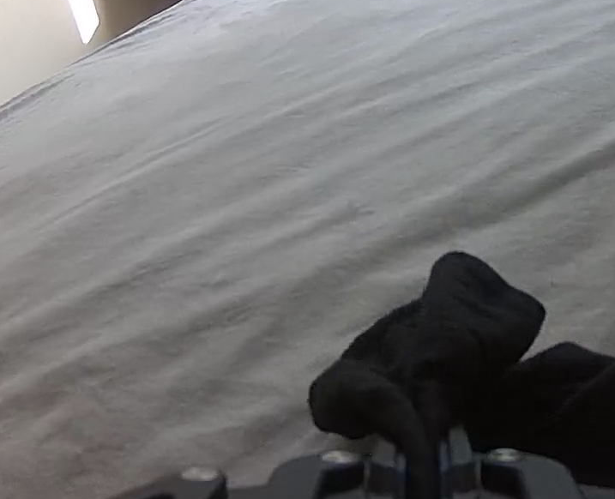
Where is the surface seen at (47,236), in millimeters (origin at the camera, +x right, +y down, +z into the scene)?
(-183, -10, 423)

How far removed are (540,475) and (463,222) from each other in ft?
0.660

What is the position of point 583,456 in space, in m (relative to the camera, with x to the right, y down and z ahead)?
(0.066, 0.051, 0.140)

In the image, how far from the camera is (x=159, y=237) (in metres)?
0.362

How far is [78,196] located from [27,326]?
7.09 inches

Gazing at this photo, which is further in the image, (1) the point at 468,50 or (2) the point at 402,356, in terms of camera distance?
(1) the point at 468,50

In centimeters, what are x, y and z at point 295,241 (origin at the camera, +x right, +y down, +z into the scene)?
(-0.6, -0.4, 31.1)

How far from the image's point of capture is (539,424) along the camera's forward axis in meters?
0.151

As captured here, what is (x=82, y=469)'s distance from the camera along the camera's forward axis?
0.707 ft

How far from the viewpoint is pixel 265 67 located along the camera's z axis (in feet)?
2.167

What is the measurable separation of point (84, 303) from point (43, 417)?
0.273ft

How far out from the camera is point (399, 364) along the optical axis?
0.163m

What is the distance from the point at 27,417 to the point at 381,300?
160mm

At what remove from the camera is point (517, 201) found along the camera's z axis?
0.286 metres

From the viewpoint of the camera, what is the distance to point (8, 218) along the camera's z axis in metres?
0.495

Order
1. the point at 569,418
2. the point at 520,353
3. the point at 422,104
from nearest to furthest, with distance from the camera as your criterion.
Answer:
the point at 569,418 < the point at 520,353 < the point at 422,104

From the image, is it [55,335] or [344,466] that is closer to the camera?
[344,466]

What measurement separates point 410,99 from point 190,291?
0.773 ft

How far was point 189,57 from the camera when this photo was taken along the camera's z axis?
0.863 m

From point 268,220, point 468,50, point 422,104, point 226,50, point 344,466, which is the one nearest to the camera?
point 344,466

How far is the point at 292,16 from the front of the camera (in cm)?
93.1

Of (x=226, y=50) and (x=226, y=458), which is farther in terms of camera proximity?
(x=226, y=50)

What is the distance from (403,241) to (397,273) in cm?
2.5
